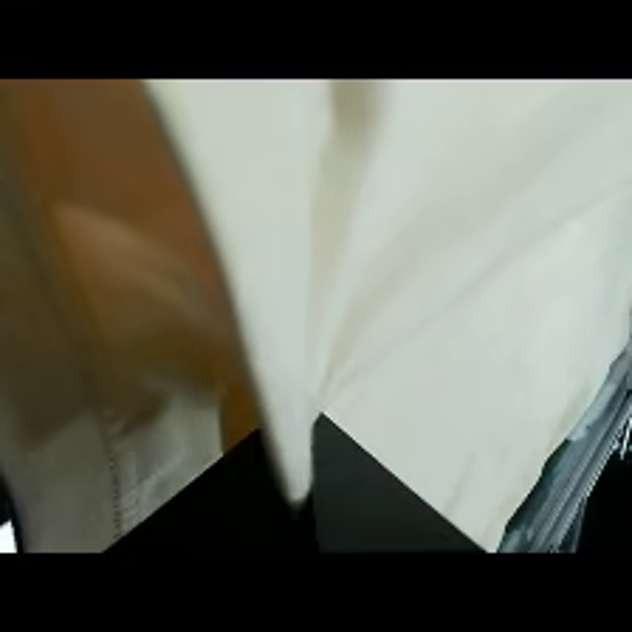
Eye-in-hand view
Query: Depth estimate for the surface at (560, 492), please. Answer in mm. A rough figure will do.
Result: About 722 millimetres
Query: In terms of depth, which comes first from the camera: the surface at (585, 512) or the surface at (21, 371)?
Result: The surface at (21, 371)
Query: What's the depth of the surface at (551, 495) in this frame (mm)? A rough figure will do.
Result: About 717 millimetres
